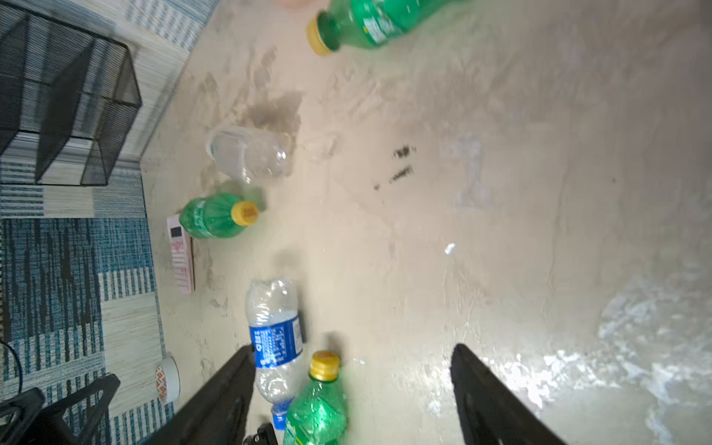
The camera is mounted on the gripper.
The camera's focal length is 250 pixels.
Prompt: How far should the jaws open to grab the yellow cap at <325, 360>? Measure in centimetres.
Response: That'd be about 2.9 centimetres.

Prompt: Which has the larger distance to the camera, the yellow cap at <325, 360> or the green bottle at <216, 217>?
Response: I think the green bottle.

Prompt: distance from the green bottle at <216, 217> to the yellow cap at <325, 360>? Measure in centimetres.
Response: approx 22.0 centimetres

